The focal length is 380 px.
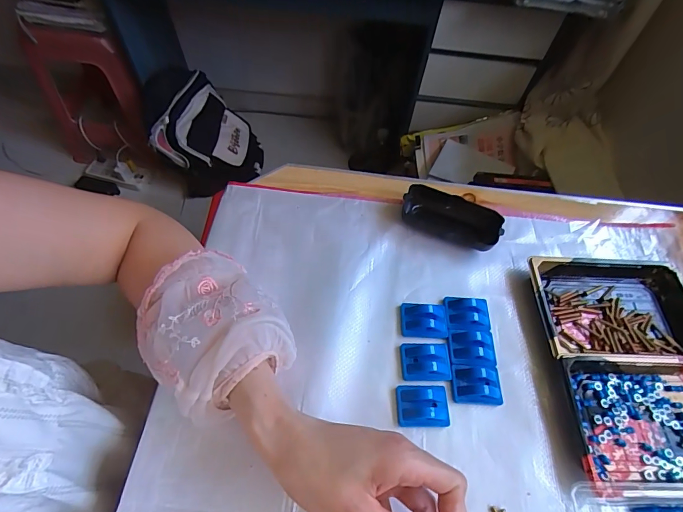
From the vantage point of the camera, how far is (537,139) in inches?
42.53

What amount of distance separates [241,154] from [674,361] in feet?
4.434

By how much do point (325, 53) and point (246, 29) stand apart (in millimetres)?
275

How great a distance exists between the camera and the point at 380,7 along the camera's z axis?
0.970 metres

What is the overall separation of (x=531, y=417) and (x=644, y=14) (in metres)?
1.016

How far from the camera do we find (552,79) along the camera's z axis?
3.525 ft

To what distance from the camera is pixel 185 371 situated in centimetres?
27.0

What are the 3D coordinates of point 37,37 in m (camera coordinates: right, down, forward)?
(-0.931, -0.670, 1.177)

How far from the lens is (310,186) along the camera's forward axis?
0.468m

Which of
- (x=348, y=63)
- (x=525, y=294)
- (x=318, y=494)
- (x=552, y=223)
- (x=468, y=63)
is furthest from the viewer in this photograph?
(x=348, y=63)

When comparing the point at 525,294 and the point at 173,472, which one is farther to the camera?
the point at 525,294

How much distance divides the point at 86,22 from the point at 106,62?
12.4 cm

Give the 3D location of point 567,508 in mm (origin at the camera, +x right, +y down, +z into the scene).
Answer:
(181, 202, 308)

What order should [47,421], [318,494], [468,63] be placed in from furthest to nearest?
[468,63] → [47,421] → [318,494]

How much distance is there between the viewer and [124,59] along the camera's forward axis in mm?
1165

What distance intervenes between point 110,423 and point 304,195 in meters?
0.297

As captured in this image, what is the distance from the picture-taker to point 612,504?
312 millimetres

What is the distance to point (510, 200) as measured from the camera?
496 millimetres

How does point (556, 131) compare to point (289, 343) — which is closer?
point (289, 343)

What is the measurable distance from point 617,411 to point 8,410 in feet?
1.566

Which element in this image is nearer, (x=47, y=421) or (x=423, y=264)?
(x=47, y=421)

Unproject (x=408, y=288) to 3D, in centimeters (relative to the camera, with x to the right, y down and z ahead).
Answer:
(7.1, 3.5, 40.6)

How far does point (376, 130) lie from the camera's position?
146.9 centimetres
